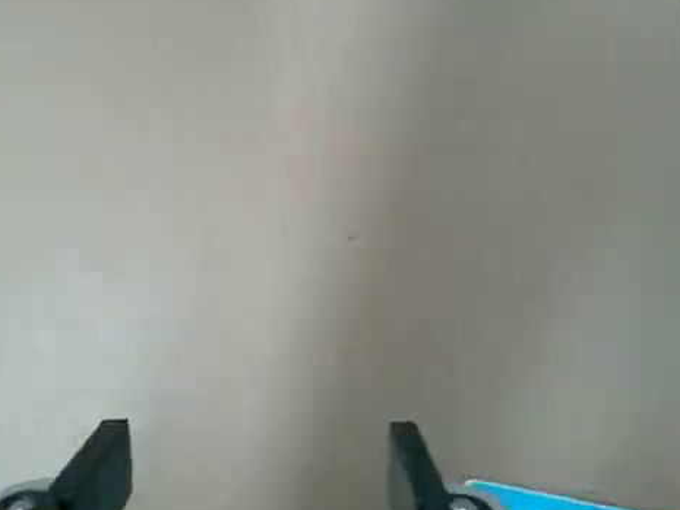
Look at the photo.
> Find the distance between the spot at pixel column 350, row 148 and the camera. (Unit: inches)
18.3 inches
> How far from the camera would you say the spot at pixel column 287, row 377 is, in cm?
46.2 centimeters
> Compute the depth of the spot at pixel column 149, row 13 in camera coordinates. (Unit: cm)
45.0 centimeters
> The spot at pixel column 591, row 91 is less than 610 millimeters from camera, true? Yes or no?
yes
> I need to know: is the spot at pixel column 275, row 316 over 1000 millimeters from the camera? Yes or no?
no
